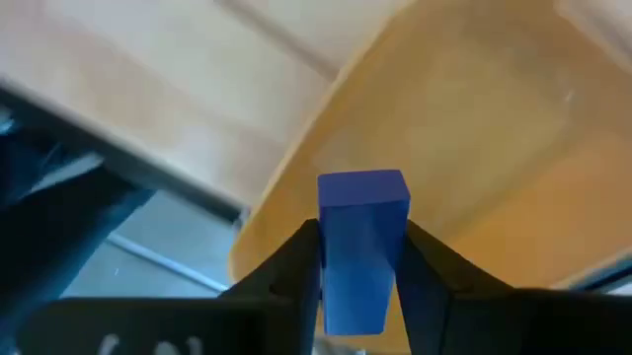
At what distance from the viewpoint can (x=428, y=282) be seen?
72mm

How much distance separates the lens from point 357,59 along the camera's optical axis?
0.137 meters

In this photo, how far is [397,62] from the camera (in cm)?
13.7

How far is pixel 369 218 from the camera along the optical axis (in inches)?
3.49

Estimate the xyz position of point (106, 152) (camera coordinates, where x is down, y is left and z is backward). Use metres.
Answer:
(-0.017, 0.130, -0.193)

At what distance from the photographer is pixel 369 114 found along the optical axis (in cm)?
15.3

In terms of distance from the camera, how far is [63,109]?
0.583ft

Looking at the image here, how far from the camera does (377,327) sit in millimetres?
118

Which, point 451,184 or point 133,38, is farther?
point 451,184

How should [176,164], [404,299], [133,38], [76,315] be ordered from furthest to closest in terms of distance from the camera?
[176,164] → [133,38] → [404,299] → [76,315]

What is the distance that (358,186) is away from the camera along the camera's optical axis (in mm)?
91

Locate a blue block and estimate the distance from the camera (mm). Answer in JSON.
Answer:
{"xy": [361, 237], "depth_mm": 92}

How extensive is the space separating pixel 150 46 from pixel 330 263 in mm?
129

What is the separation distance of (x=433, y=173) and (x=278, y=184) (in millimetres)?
86

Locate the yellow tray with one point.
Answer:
(494, 128)

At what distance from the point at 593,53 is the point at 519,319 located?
13.1cm

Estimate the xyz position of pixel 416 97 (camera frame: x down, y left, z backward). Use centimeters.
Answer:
(-3.8, -4.4, -14.5)

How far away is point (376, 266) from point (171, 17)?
13.3 centimetres

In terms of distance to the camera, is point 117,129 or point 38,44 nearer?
point 38,44
